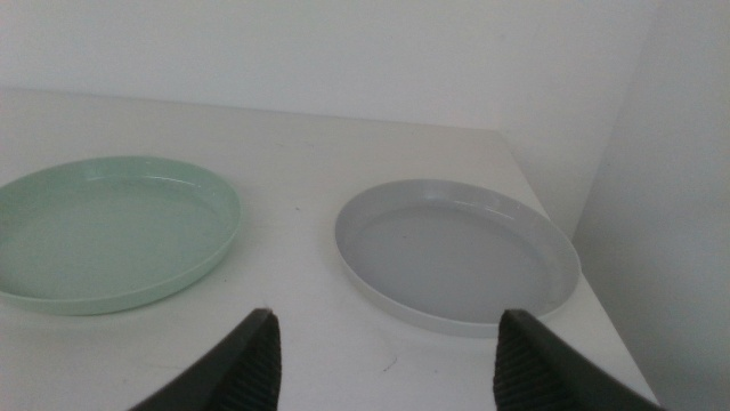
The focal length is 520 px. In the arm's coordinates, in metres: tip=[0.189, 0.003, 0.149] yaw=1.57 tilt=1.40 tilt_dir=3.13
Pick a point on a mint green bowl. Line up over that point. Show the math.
Mint green bowl: at (120, 224)
Going straight down, the gripper lands: below the image
Gap right in the image ≈ -0.183 m
Gap up in the image ≈ 0.246 m
Image right, in the arm's axes = (cos(yaw), sin(yaw)) = (cos(1.57), sin(1.57)) = (0.001, 1.000)
Image up, in the arm's axes = (-sin(yaw), cos(yaw)) = (-1.000, 0.001)
Move = gap right * image right + gap up * image up = -0.183 * (0.001, 1.000) + 0.246 * (-1.000, 0.001) = (-0.246, -0.183) m
Goal = tip + move = (0.189, 0.003) + (-0.246, -0.183) = (-0.057, -0.180) m
Length of the move = sqrt((-0.246)^2 + (-0.183)^2) = 0.307 m
Lined up already (within 0.02 m)? 0.307 >= 0.02, so no
